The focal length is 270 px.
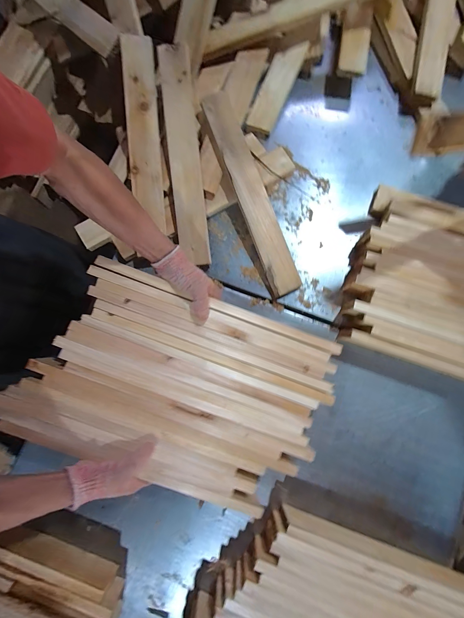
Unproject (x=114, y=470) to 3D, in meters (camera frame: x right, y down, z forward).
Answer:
(-0.197, 0.271, 0.447)

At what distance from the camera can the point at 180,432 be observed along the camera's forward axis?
50.0 centimetres

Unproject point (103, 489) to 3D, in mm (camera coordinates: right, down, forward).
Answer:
(-211, 298, 440)

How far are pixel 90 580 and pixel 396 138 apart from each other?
1.17 meters

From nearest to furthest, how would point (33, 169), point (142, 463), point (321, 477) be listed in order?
point (33, 169)
point (142, 463)
point (321, 477)

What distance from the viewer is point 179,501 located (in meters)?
0.57

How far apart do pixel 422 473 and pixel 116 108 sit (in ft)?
4.30

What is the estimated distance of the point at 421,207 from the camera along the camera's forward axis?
2.053ft

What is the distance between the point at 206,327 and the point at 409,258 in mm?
456

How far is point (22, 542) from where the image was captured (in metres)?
0.52

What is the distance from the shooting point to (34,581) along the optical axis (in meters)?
0.48

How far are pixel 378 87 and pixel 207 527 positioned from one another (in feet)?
3.79

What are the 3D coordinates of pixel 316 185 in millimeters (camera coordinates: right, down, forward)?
(214, -313, 678)

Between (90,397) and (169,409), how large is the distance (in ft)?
0.49

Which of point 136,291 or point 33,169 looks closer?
point 33,169

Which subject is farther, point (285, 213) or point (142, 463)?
point (285, 213)

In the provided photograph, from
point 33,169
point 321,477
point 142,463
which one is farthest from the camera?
point 321,477

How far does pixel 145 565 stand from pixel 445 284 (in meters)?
0.84

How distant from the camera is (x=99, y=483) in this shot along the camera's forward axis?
17.16 inches

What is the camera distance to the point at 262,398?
1.699ft

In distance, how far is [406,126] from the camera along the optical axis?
694 millimetres

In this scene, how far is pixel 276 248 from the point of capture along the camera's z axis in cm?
61.1

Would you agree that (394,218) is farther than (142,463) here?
Yes
